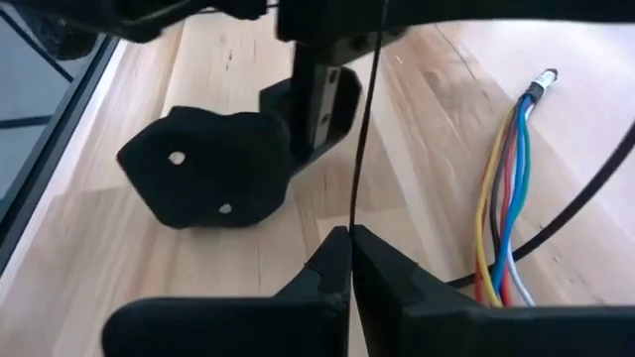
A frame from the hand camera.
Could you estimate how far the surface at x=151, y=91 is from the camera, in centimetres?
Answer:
22.1 cm
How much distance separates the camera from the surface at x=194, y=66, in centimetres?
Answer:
23.8 cm
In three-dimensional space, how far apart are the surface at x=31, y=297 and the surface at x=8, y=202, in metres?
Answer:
0.063 m
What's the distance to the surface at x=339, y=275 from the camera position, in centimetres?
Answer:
6.9 cm
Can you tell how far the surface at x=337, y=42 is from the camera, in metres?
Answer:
0.098 m
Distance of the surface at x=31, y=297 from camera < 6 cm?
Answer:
Nope
